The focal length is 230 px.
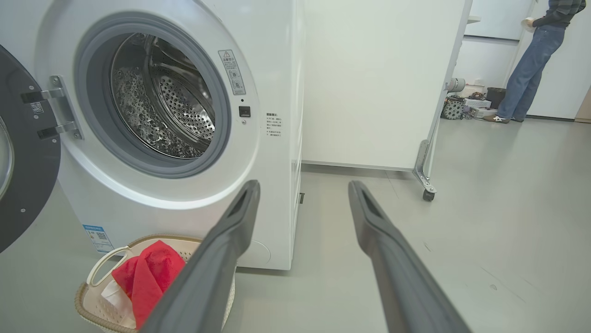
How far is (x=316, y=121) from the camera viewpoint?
38.43 inches

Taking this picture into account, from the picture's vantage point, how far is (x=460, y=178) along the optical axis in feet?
3.59

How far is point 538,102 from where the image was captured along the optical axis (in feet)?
7.20

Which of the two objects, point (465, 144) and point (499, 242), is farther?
point (465, 144)

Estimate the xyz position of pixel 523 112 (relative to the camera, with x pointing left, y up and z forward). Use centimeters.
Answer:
(-223.4, 51.3, 210.7)

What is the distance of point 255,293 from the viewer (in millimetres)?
544

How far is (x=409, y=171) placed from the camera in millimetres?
1141

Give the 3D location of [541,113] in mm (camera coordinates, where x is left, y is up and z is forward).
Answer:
(-2587, 537, 2241)

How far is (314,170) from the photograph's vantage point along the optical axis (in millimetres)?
1126

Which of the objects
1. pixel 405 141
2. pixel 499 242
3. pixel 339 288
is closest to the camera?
pixel 339 288

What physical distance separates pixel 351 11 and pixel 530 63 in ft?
7.53

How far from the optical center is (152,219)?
522 mm

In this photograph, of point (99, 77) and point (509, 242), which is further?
point (509, 242)

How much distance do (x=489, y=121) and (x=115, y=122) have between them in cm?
281.1

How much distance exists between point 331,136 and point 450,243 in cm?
57.8

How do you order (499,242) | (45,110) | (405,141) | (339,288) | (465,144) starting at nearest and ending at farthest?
(45,110), (339,288), (499,242), (405,141), (465,144)

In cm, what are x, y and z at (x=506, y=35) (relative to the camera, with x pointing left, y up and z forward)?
(-227.3, 137.7, 229.5)

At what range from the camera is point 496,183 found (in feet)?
3.42

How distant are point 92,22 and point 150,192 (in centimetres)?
33.2

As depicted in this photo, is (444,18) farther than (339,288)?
Yes

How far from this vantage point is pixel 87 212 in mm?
530

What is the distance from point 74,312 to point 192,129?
565mm

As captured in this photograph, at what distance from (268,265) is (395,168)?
29.45 inches
